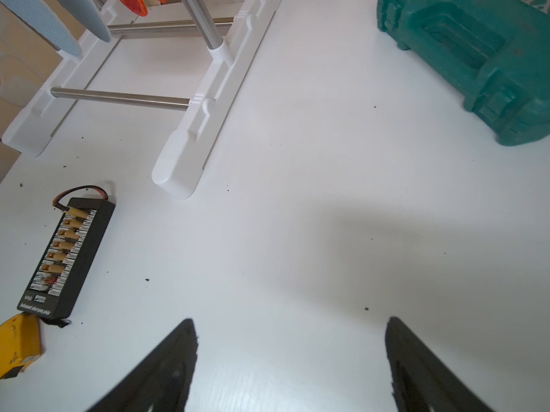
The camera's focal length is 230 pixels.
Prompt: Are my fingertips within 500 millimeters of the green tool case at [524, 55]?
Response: Yes

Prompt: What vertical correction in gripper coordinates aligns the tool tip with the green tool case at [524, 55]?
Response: 105 millimeters up

